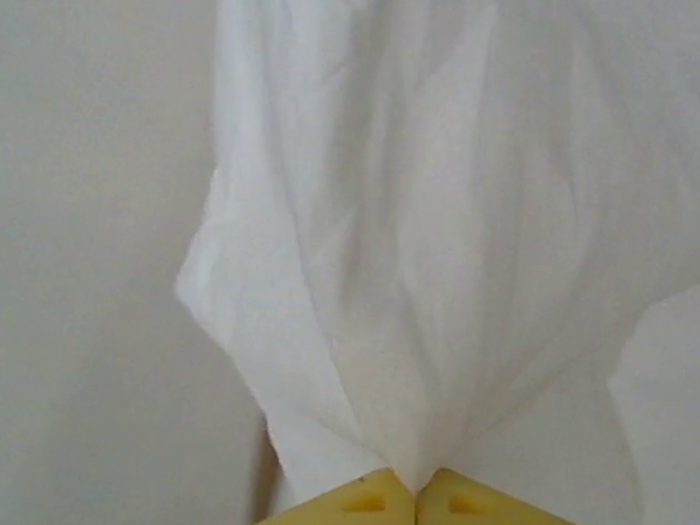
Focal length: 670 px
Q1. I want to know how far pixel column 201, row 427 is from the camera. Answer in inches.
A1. roughly 15in

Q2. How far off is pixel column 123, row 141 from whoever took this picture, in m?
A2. roughly 0.42m

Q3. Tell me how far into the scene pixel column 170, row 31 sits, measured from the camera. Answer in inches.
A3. roughly 17in

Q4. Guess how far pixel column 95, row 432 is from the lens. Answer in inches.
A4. roughly 16in

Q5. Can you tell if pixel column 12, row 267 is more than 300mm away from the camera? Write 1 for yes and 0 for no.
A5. 1

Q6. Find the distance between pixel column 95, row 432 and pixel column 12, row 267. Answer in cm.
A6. roughly 12cm

